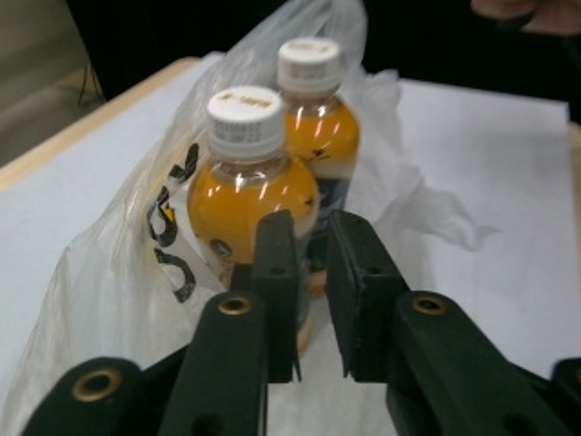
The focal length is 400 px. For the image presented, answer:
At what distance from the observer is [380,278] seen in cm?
7.6

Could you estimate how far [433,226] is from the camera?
33.9 centimetres

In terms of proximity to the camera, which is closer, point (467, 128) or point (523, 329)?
point (523, 329)

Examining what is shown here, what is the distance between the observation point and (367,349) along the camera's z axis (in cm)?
7.8

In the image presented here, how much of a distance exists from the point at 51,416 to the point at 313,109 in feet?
0.579

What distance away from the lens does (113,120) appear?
475mm

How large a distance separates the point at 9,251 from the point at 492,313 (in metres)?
0.378

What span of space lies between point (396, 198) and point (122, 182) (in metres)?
0.262

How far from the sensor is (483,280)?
0.974 feet

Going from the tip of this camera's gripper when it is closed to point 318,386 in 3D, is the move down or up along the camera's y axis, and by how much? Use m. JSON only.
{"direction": "down", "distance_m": 0.094}

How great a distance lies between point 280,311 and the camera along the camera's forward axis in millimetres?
76

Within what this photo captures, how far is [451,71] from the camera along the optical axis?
1.069 meters

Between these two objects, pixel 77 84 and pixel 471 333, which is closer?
pixel 471 333

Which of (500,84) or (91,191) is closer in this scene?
(91,191)

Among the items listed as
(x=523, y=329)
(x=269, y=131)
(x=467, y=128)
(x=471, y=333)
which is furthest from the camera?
(x=467, y=128)

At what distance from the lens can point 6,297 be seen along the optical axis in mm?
284

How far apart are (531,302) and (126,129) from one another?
43.7cm

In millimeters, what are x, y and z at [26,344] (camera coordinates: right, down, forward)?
(-179, 86, 257)

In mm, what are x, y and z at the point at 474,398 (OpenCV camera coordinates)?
(23, 22, 49)

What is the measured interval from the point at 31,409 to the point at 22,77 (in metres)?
1.724

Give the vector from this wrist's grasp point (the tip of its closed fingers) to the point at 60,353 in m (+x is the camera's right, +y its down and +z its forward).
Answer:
(-0.156, 0.082, 0.137)

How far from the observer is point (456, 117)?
1.557 feet

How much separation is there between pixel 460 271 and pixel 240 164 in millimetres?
217

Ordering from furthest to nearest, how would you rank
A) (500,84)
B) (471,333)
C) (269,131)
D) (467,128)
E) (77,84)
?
(77,84) > (500,84) > (467,128) > (269,131) > (471,333)

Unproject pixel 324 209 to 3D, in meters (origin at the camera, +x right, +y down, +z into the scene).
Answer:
(0.019, -0.005, 0.226)

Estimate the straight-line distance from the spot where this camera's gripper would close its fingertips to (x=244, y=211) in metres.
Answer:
0.052

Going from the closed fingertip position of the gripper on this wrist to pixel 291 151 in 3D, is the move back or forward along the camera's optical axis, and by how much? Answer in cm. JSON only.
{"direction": "forward", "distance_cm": 8.5}
